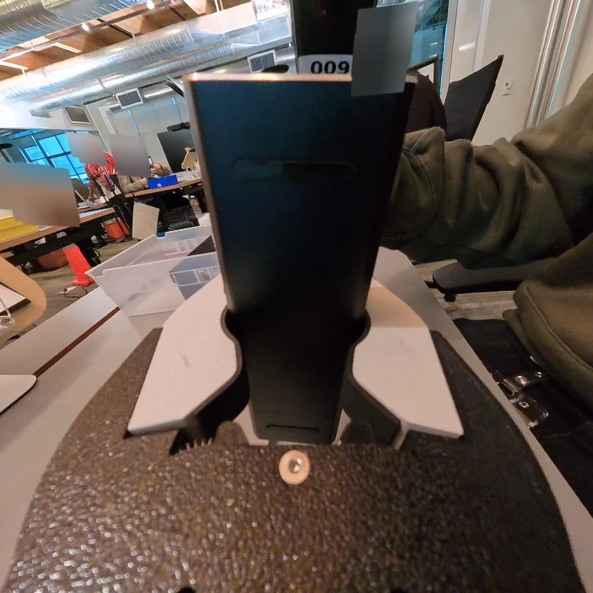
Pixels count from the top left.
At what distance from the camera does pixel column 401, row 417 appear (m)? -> 0.062
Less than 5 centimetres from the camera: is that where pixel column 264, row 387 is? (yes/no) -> no
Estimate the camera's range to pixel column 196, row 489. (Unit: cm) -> 4.6
